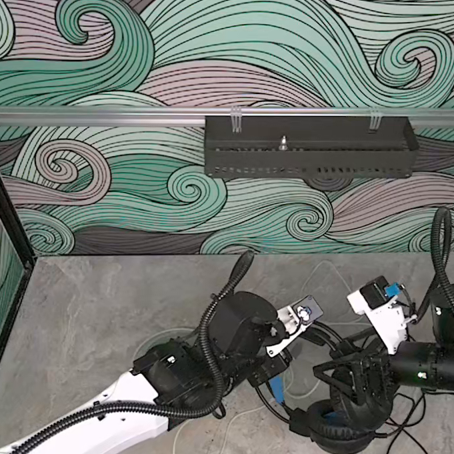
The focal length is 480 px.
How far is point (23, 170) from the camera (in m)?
1.099
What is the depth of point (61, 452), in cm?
44.7
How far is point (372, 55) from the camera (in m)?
0.912
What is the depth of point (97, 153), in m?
1.073
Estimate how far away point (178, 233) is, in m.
1.236
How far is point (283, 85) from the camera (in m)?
0.953
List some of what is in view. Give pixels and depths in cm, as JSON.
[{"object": "aluminium horizontal rail", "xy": [446, 115], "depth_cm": 98.1}]
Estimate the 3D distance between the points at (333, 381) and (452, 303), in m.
0.188
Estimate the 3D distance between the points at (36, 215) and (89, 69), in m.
0.412
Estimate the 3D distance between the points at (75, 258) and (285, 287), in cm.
54.4
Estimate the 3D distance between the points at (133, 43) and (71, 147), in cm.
27.6
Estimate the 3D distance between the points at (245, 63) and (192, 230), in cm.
43.4
